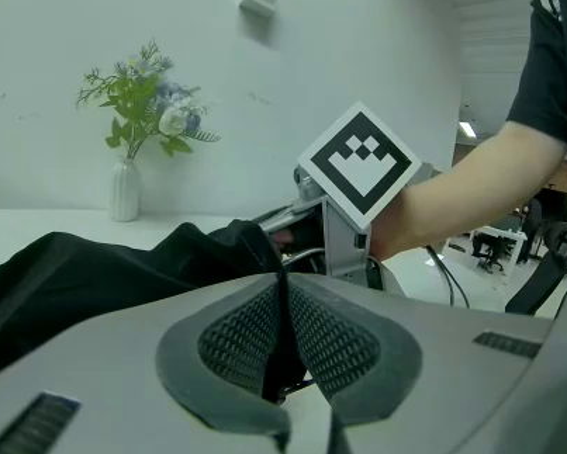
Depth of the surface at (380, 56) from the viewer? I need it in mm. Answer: Looks like 662 millimetres.
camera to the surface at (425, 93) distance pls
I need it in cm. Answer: The camera is 95.9 centimetres from the surface at (425, 93).
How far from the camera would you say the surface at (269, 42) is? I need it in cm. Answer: 42.8 centimetres or so.
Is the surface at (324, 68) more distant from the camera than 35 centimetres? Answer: yes
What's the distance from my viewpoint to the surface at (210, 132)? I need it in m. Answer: The depth is 0.458 metres.
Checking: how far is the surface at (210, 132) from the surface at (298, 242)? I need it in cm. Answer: Close to 41.8 centimetres.
